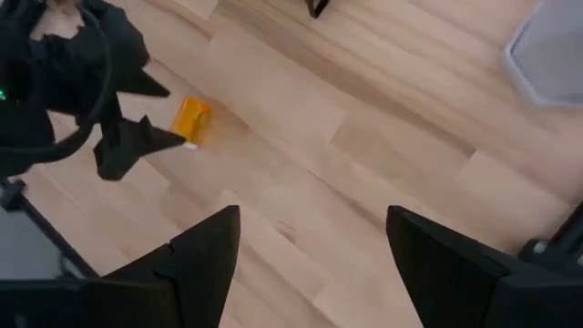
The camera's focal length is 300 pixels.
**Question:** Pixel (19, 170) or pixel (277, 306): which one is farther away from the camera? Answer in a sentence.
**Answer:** Between pixel (19, 170) and pixel (277, 306), the object deeper in the scene is pixel (277, 306).

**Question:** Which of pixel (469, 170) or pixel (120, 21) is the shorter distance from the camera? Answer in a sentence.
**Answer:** Of pixel (469, 170) and pixel (120, 21), the shallower in depth is pixel (120, 21).

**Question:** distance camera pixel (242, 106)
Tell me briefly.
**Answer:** The image puts pixel (242, 106) at a depth of 43.2 centimeters.

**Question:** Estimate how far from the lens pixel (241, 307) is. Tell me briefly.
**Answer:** The depth of pixel (241, 307) is 40.9 centimeters.

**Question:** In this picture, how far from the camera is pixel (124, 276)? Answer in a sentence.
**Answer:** From where the picture was taken, pixel (124, 276) is about 5.9 centimeters away.

